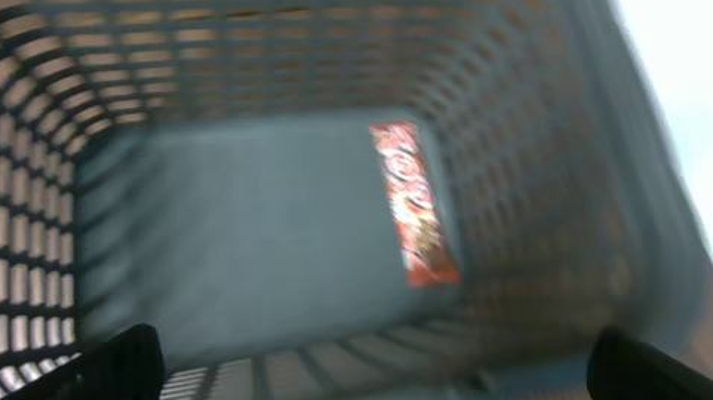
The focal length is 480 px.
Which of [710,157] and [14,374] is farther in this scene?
[710,157]

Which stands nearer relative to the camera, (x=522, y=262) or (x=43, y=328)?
(x=43, y=328)

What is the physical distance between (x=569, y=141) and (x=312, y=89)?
0.791 feet

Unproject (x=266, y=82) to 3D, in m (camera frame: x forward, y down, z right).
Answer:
(0.441, -0.108, -0.082)

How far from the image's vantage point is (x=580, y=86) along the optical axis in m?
0.354

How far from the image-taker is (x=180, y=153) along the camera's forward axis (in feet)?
1.587

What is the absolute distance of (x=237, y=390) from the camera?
311mm

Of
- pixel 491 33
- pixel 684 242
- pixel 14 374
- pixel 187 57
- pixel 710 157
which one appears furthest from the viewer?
pixel 710 157

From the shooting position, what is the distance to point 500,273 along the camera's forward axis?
1.557ft

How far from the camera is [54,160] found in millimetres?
408

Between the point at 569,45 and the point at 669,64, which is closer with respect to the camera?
the point at 569,45

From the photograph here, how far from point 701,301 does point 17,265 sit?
0.436 metres

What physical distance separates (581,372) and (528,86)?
0.250 meters

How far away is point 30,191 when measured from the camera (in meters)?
0.368

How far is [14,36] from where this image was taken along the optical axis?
0.318 meters

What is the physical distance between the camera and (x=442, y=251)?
50.4 centimetres

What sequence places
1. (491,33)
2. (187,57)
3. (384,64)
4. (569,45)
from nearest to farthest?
(569,45) < (187,57) < (491,33) < (384,64)

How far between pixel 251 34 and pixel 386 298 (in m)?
0.273

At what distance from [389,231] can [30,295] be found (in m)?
0.307

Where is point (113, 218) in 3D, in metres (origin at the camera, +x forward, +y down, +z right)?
(0.454, 0.017, -0.225)

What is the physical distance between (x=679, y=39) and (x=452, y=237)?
15.85 inches

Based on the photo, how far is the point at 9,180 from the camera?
34.3 centimetres

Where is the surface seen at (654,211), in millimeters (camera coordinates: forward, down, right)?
(313, 7, 199)
